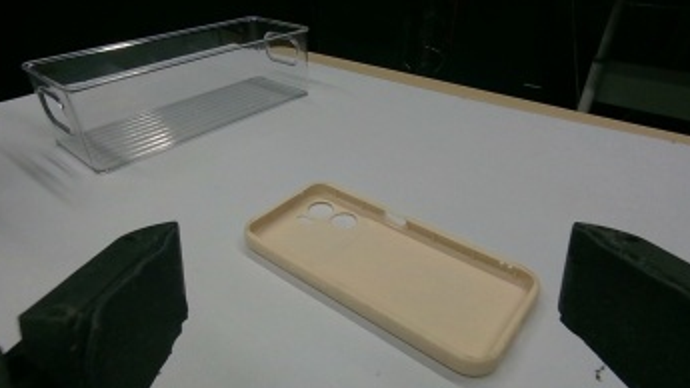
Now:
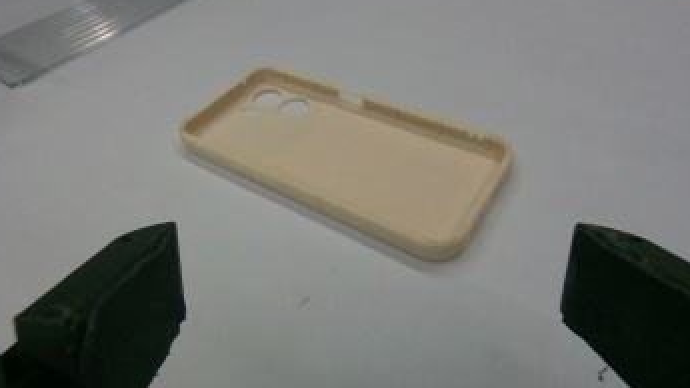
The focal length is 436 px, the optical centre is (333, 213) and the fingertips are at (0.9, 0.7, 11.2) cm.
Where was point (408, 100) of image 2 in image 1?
[445, 226]
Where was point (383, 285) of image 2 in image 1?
out of view
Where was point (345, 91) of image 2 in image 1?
[390, 211]
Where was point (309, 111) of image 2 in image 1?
[356, 224]
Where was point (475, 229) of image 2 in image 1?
[506, 349]
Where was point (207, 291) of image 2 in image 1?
[260, 378]
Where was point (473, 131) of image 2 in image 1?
[503, 260]
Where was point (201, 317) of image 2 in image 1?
out of view
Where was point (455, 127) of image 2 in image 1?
[487, 255]
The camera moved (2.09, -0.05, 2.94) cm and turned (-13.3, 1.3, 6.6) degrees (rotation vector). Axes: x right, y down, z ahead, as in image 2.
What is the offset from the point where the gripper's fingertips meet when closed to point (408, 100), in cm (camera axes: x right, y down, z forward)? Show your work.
Same point in image 1: (445, 226)
Lens distortion: small
Without the rotation = (445, 226) rotated by (13.3, -1.3, -6.6) degrees = (432, 111)
Disparity in x = 432 - 408 = 24 px
Pixels from centre = 432 - 333 = 99 px
Depth = (focal length · move right - pixels from centre · move ahead) / disparity = (436 · 2.09 - 99 · 2.94) / 24 = (911.24 - 291.06) / 24 = 620.18 / 24 = 25.8 cm
Right of the camera = (x - centre x) · depth / focal length = (408 - 333) · 25.8 / 436 = 4.4 cm
Down from the camera = (y - centre y) · depth / focal length = (100 - 213) · 25.8 / 436 = -6.7 cm
Offset = (right, down, depth) - fingertips = (4.4, -6.7, 25.8) - (0.9, 0.7, 11.2) = (3.5, -7.4, 14.6) cm
Is that point where the fingertips would close? no
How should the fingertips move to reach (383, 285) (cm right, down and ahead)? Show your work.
Same point in image 1: out of view, so can't triangulate
Depth ≈ 17.7 cm
Right of the camera = (x - centre x) · depth / focal length = (383 - 333) · 17.7 / 436 = 2.0 cm
Down from the camera = (y - centre y) · depth / focal length = (285 - 213) · 17.7 / 436 = 2.9 cm
Offset = (right, down, depth) - fingertips = (2.0, 2.9, 17.7) - (0.9, 0.7, 11.2) = (1.1, 2.2, 6.5) cm
Is that point where the fingertips would close? no
